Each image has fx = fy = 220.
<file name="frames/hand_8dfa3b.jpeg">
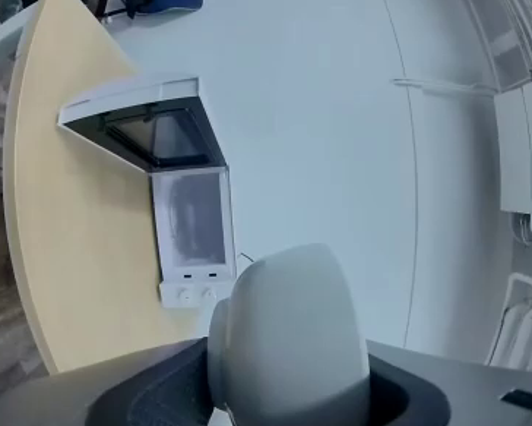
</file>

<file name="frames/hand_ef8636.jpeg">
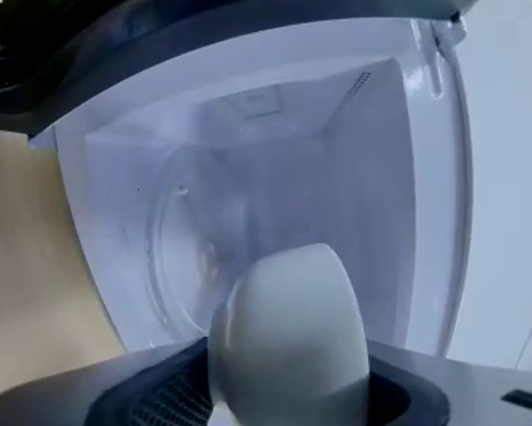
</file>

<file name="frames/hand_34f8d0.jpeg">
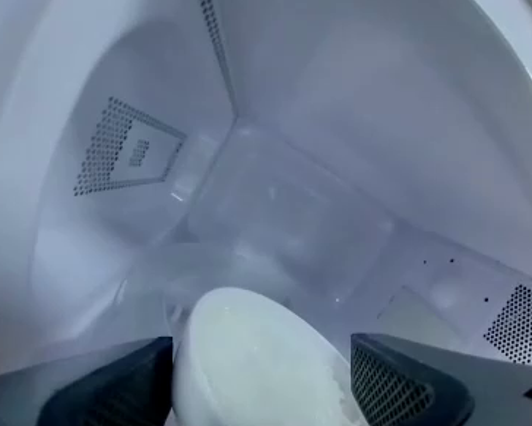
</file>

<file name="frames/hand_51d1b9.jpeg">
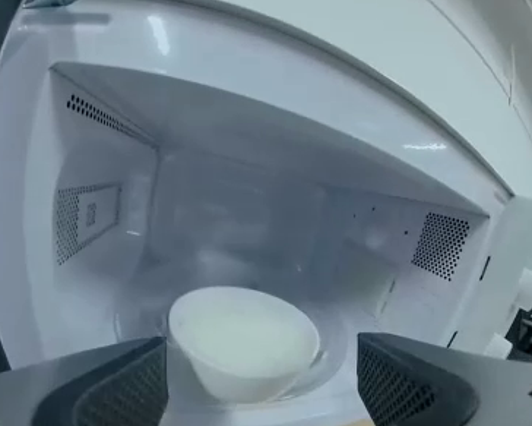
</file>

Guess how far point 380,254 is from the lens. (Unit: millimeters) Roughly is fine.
The depth is 249 mm.

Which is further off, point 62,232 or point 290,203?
Looks like point 290,203.

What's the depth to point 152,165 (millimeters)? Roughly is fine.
The depth is 282 mm.

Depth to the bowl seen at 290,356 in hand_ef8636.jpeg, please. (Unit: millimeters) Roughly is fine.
Approximately 68 mm.

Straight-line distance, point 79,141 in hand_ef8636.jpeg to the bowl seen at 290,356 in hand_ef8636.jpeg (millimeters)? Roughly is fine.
155 mm or so.

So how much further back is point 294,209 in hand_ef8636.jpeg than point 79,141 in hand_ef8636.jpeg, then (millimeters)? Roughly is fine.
I'd say 266 mm.

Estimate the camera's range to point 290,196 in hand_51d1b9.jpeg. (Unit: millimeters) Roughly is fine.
I'd estimate 366 mm.

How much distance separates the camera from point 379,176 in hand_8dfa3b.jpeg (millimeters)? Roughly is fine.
Looks like 1220 mm.

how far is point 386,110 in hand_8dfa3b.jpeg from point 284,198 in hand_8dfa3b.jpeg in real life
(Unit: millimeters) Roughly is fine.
I get 838 mm.

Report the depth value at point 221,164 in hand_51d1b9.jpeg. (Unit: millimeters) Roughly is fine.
Around 325 mm.

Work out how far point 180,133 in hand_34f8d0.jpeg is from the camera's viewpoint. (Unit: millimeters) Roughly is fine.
I'd say 176 mm.

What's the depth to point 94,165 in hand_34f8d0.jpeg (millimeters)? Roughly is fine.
The depth is 101 mm.

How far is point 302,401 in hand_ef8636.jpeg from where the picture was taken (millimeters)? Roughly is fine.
62 mm from the camera.

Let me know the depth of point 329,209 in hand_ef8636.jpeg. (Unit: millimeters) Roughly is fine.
Roughly 362 mm from the viewpoint.

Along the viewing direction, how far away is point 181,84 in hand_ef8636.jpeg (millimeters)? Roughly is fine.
Maybe 92 mm.

